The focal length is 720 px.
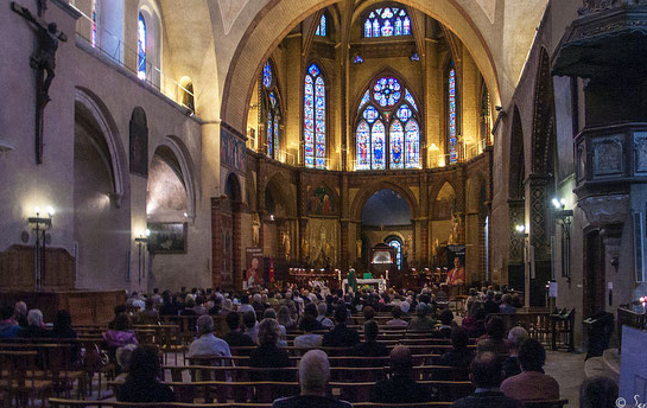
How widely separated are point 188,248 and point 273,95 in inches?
594

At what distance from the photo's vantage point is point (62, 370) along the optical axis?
855 centimetres

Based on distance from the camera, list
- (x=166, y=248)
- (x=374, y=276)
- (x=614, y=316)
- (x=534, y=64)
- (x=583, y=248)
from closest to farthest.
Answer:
(x=614, y=316) → (x=583, y=248) → (x=534, y=64) → (x=166, y=248) → (x=374, y=276)

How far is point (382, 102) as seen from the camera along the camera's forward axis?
42.0 m

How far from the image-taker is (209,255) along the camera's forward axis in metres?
26.4

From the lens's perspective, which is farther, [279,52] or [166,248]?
[279,52]

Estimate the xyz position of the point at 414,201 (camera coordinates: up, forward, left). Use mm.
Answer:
(169, 40519, -5193)

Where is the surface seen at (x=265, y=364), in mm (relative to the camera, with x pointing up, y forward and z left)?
(-1534, 6868, 554)

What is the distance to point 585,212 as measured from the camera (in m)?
10.4

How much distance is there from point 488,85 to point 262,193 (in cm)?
1232

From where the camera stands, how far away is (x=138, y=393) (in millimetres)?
4942

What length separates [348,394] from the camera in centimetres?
628

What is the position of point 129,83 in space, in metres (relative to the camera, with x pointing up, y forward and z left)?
(3.47, 20.68, 5.57)

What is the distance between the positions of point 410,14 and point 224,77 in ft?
54.9

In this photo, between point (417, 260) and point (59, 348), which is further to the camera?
point (417, 260)

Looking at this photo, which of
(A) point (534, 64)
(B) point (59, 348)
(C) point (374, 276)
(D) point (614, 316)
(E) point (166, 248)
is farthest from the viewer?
(C) point (374, 276)

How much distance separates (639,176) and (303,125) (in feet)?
103

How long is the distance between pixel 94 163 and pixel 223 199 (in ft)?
22.6

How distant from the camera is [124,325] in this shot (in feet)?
29.1

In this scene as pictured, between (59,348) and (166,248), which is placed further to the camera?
(166,248)

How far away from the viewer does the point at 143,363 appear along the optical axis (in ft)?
16.2

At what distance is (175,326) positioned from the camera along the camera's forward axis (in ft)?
37.7

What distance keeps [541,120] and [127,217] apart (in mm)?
11747
